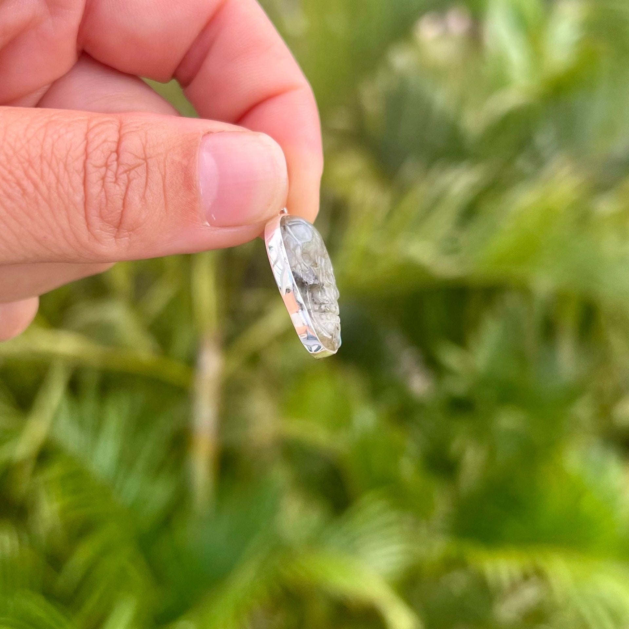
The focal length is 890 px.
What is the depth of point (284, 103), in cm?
13.2
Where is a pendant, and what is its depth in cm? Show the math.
Location: (304, 281)
Edge pixels: (283, 211), (328, 355)
Apparent span = √((328 - 283)² + (355 - 211)²) = 151 px
True span ≈ 1.8 cm
Distance from the camera = focal length × true span / apparent span = 890 × 1.8 / 151 = 10.6 cm
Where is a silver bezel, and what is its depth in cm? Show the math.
Location: (292, 291)
Edge pixels: (267, 224), (317, 357)
Apparent span = √((317 - 267)² + (357 - 224)²) = 142 px
True span ≈ 1.7 cm
Distance from the camera = focal length × true span / apparent span = 890 × 1.7 / 142 = 10.7 cm
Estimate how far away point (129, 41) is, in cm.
13.0
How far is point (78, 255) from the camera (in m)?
0.10
